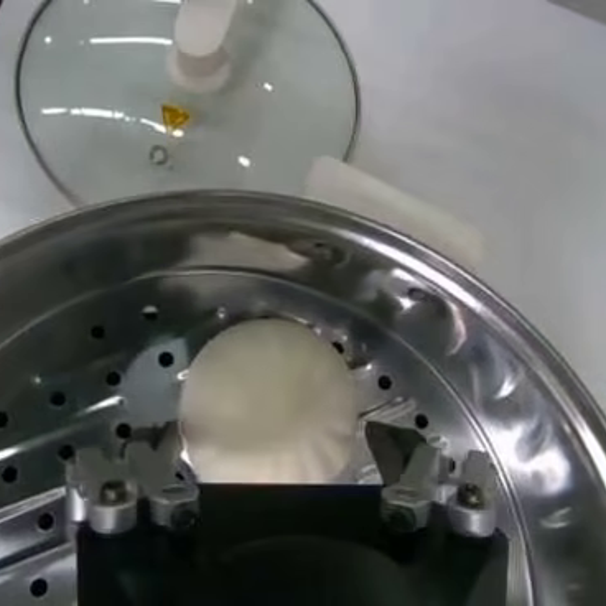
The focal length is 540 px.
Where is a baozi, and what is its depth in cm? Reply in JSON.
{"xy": [262, 399], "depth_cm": 20.1}
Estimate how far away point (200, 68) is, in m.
0.411
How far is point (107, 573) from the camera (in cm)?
12.9
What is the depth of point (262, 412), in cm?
20.1
